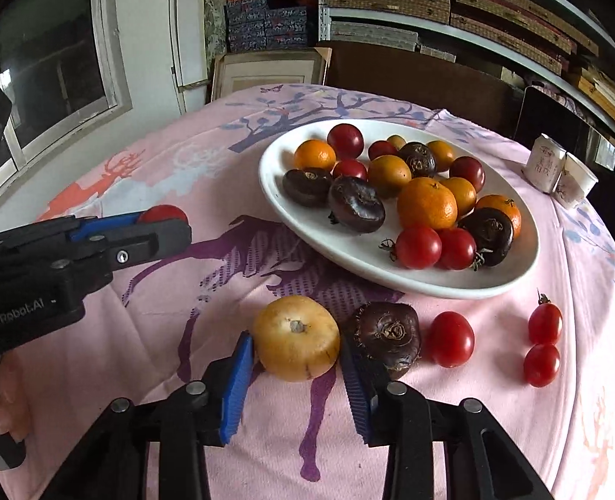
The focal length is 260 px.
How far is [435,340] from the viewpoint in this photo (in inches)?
4.86

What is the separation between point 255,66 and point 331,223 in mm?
1319

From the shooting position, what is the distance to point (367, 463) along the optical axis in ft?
0.301

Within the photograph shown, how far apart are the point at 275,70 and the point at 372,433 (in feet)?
4.560

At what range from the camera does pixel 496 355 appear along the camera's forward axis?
0.128 meters

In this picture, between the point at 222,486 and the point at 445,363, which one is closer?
the point at 222,486

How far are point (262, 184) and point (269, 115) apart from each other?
291 mm

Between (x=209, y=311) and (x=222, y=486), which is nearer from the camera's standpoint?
(x=222, y=486)

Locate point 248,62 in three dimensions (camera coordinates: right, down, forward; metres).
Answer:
(-0.294, -0.985, 1.092)

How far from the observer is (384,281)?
0.128 metres

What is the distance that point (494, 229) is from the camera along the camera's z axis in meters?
0.151

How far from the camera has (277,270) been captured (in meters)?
0.174

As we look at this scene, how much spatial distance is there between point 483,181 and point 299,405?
0.849ft

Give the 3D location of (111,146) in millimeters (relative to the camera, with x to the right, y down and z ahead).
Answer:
(-891, -506, 899)

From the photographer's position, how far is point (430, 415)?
0.065m

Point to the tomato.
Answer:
[163,215]

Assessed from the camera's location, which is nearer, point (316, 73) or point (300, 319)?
point (300, 319)

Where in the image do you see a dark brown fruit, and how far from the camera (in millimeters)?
[387, 332], 123 millimeters

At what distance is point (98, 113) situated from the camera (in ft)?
2.703

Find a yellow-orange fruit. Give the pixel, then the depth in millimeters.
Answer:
(296,336), 108 millimeters

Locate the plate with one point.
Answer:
[338,255]
